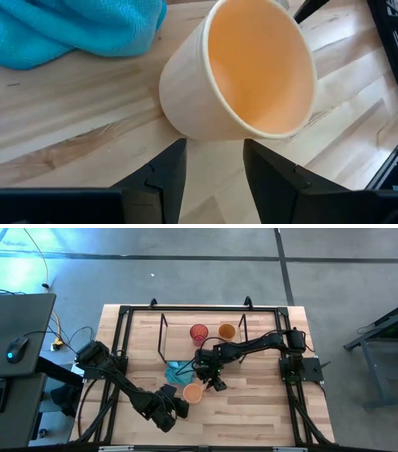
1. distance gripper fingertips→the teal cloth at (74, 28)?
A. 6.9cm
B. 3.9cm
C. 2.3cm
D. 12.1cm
D
